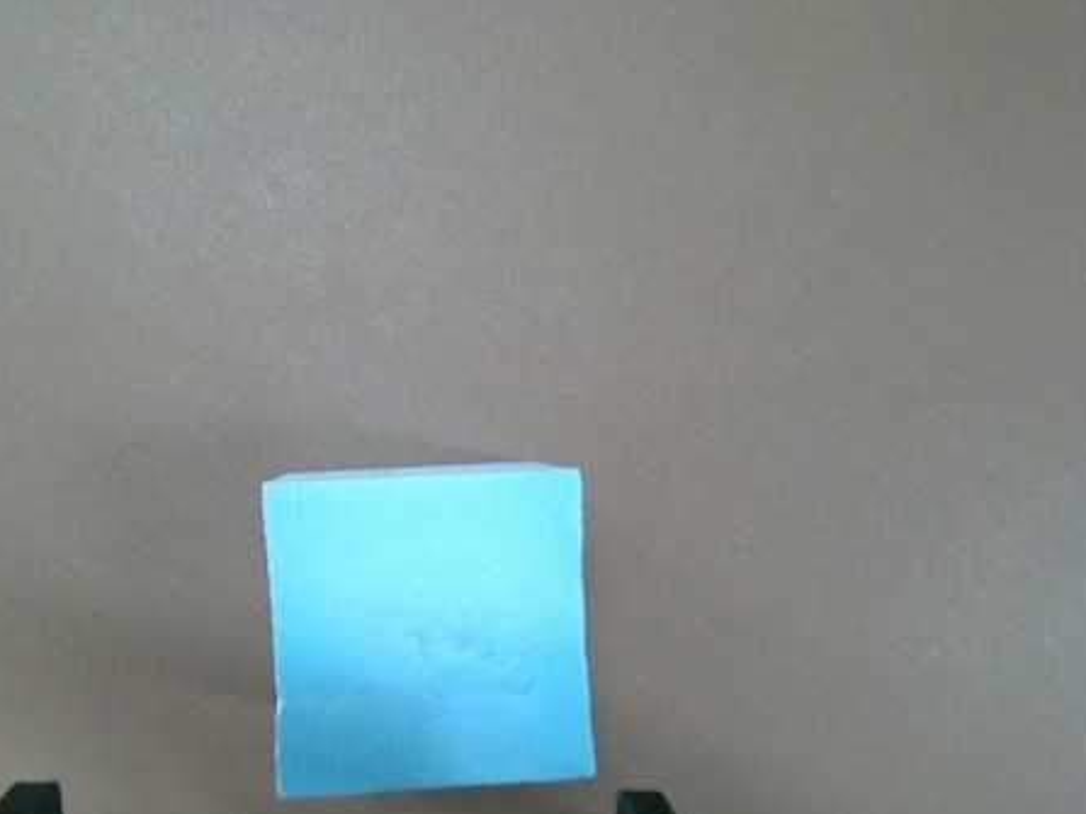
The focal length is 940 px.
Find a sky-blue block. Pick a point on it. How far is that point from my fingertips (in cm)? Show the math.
Where the fingertips would meet: at (347, 807), depth ≈ 16.4 cm
Sky-blue block: at (428, 596), depth ≈ 18.3 cm
Ahead = object depth − fingertip depth = 18.3 − 16.4 = 1.9 cm
Right of the fingertips ≈ 1.5 cm
Down from the fingertips ≈ -3.4 cm
Distance = √(ahead² + right² + down²) = √(1.9² + 1.5² + (-3.4)²) = 4.2 cm
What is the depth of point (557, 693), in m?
0.183
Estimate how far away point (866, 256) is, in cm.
23.8
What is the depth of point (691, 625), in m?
0.237
